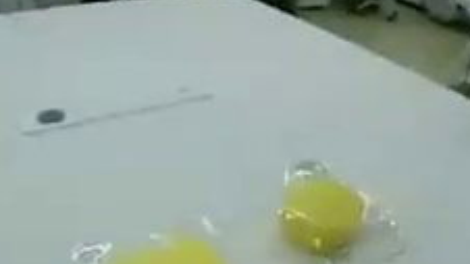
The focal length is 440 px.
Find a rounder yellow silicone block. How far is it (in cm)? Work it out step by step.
Position in the image: (321, 210)
Edge pixels: (284, 203), (359, 228)
Size in the image = √((359 − 284)² + (228 − 203)²) = 79 px
Actual size ≈ 7.5 cm
Distance = focal length × actual size ÷ size in the image = 440 × 7.5 ÷ 79 = 41.8 cm
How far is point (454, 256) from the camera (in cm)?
42.1
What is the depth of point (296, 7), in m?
4.170
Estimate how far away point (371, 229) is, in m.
0.449
